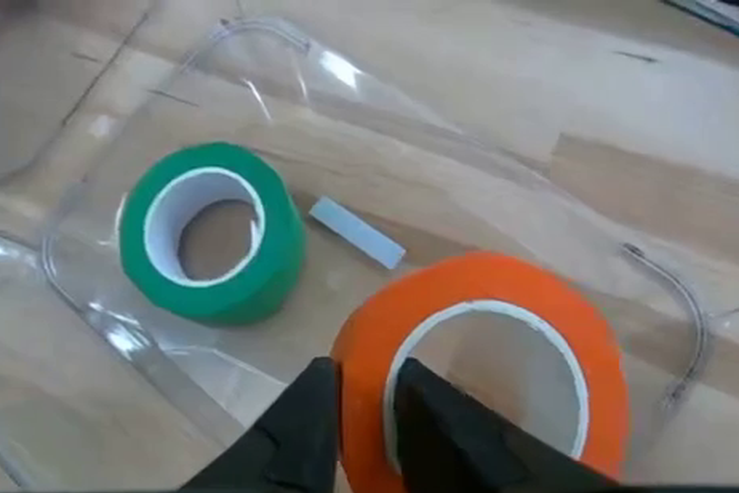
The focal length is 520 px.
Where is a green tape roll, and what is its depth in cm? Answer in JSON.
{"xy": [210, 173], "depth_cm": 18.1}
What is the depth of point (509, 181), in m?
0.192
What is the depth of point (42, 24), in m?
0.242
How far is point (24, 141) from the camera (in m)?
0.228
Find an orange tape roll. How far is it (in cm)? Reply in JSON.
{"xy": [483, 280], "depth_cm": 10.8}
